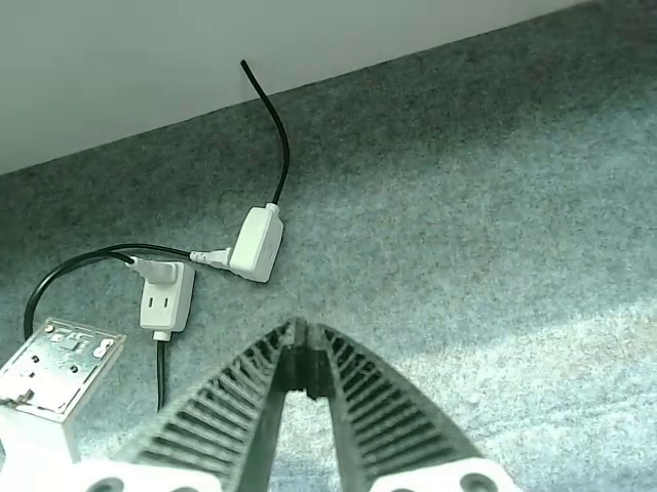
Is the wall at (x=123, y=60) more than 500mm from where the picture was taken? no
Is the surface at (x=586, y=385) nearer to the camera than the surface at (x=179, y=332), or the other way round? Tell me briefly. The surface at (x=586, y=385) sits closer.
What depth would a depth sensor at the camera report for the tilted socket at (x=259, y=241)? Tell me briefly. I'd estimate 330mm.
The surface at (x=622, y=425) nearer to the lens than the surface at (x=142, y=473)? no
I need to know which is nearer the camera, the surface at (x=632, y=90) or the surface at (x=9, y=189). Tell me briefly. The surface at (x=632, y=90).
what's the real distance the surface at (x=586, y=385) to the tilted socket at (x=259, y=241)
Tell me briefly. approx 231mm
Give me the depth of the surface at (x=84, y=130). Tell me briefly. 403mm, roughly.
